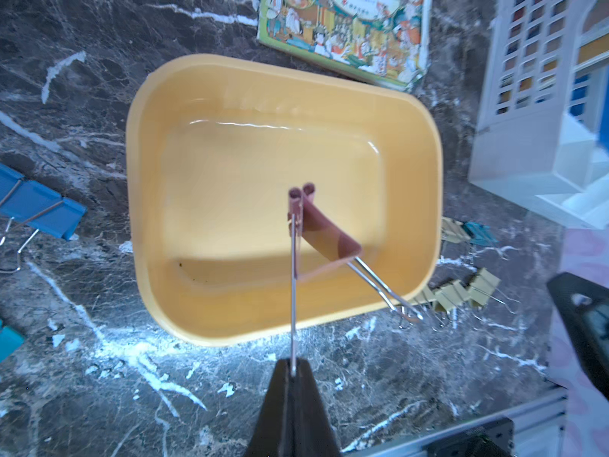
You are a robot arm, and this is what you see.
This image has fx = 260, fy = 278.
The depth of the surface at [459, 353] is 38cm.
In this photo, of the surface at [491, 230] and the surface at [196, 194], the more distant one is the surface at [491, 230].
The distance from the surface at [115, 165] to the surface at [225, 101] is 9cm.
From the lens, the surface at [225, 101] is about 18cm away.
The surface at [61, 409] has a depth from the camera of 17cm.
